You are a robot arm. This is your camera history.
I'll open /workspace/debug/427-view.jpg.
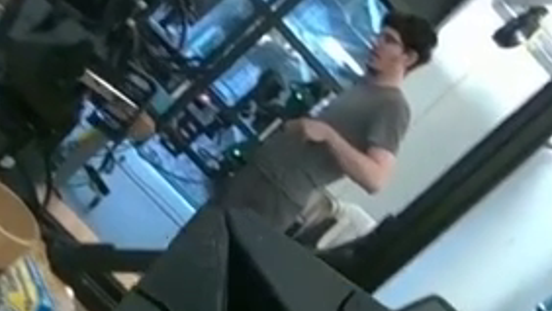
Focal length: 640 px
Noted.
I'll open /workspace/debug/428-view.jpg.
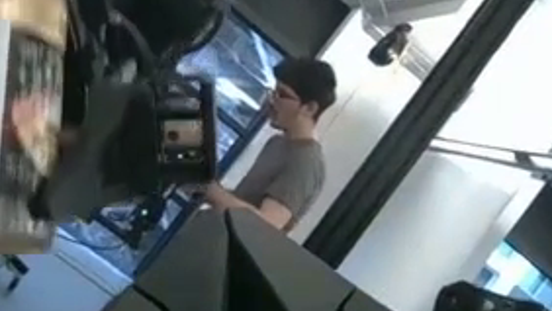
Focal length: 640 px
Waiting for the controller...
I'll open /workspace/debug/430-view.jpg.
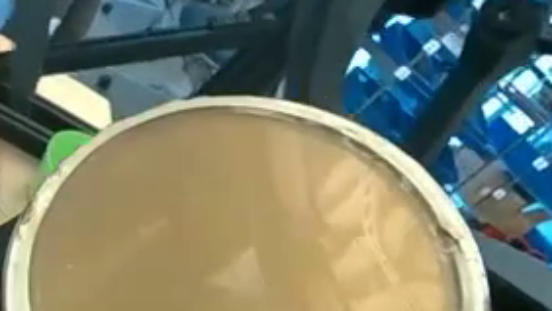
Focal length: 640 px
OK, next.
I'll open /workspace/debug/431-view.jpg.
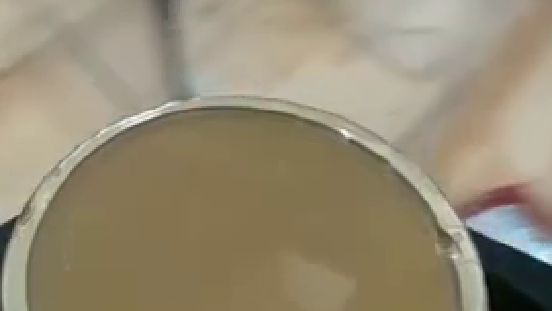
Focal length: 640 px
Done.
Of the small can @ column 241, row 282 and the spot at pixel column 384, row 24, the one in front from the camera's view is the small can @ column 241, row 282.
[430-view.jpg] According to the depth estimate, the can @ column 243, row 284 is 0.08 m from the camera.
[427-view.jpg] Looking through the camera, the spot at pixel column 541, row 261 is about 3.94 m away.
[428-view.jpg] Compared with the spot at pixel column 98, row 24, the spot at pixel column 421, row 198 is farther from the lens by 4.05 m.
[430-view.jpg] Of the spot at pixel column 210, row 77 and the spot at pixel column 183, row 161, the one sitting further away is the spot at pixel column 210, row 77.
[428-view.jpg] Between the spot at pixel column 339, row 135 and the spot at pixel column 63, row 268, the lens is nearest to the spot at pixel column 63, row 268.
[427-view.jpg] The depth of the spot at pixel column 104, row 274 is 0.67 m.
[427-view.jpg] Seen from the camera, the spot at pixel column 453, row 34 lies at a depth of 4.02 m.
